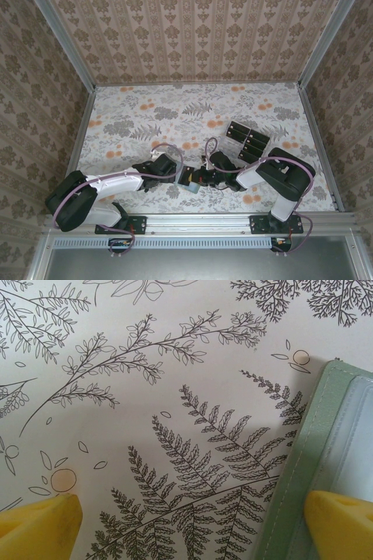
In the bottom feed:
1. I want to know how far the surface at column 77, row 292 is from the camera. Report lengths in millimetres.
116
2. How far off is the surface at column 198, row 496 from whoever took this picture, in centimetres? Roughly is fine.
10
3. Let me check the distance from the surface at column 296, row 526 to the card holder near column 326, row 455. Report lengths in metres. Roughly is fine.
0.03
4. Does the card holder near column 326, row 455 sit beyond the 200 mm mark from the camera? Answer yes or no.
no
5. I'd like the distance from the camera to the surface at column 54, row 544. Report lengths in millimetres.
78
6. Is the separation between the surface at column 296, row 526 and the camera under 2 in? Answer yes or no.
no
